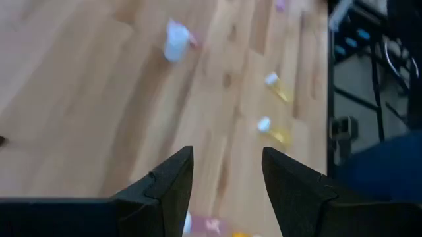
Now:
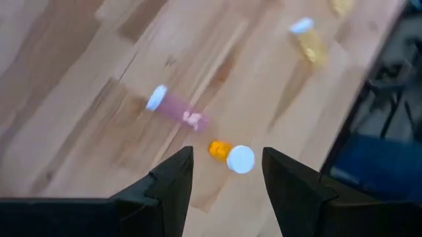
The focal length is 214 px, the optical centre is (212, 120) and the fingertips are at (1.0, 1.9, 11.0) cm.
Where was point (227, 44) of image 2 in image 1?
[219, 161]
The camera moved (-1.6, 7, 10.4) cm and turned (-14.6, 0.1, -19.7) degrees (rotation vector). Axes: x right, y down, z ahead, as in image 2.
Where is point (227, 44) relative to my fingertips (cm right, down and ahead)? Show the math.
Same point in image 1: (219, 161)
Lens distortion: small
With the camera's turn undone = (219, 161) rotated by (14.6, -0.1, 19.7) degrees = (214, 107)
Shift in y = 107 - 44 = 63 px
Pixels from centre = 107 - 120 = -13 px
Depth = (focal length * move down - pixels from centre * move ahead) / shift = (214 * 7 - (-13) * 10.4) / 63 = (1498 - (-135.2)) / 63 = 1633.2 / 63 = 25.9 cm
Right of the camera = (x - centre x) * depth / focal length = (227 - 212) * 25.9 / 214 = 1.8 cm
Down from the camera = (y - centre y) * depth / focal length = (44 - 120) * 25.9 / 214 = -9.2 cm
Offset = (right, down, depth) - fingertips = (1.8, -9.2, 25.9) - (1.0, 1.9, 11.0) = (0.8, -11.1, 14.9) cm
Would closing now pinch that exact spot? no
